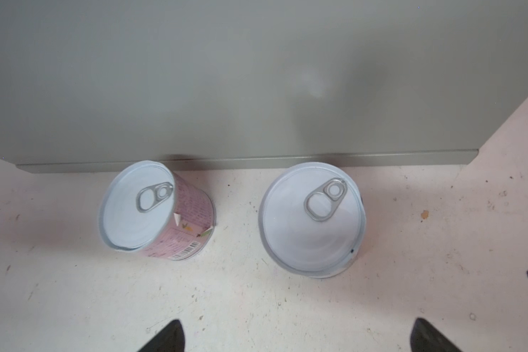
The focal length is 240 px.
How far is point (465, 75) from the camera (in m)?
0.129
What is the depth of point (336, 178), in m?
0.168
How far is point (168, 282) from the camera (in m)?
0.238
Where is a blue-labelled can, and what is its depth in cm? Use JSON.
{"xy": [313, 220], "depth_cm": 16.4}
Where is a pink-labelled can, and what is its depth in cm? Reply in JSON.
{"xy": [151, 212], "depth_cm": 19.4}
